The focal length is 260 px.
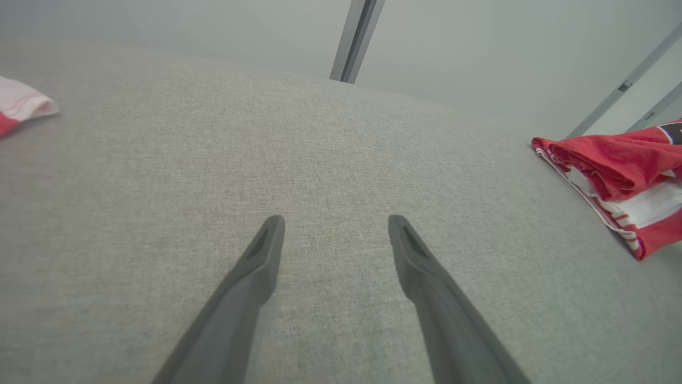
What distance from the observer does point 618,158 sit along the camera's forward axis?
1.036 ft

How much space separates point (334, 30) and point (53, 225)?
0.578m

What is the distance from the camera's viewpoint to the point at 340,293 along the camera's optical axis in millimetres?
129

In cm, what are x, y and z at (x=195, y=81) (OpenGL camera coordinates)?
(-12.5, 9.2, -22.8)

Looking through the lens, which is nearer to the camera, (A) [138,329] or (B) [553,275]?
(A) [138,329]

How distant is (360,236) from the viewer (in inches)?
6.14

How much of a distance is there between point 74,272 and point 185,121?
4.43 inches

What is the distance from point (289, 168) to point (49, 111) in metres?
0.145

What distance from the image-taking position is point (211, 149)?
16.9cm

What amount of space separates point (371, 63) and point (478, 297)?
610mm

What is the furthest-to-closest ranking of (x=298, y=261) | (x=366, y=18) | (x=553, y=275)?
(x=366, y=18)
(x=553, y=275)
(x=298, y=261)

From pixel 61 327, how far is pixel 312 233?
105 mm

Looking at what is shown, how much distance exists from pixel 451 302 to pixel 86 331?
4.85 inches

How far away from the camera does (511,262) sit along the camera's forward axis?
182 mm

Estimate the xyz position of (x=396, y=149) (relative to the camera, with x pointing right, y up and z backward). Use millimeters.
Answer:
(52, 34, -238)

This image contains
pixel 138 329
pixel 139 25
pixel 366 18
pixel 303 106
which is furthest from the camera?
pixel 366 18

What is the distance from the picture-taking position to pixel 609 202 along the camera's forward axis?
299mm

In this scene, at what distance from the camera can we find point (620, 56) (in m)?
0.782

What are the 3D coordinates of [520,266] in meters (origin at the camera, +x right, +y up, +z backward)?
(0.128, -0.056, -0.183)

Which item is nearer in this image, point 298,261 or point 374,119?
point 298,261

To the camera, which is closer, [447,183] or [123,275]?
[123,275]

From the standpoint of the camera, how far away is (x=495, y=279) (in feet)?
0.548

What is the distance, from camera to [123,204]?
0.126 m
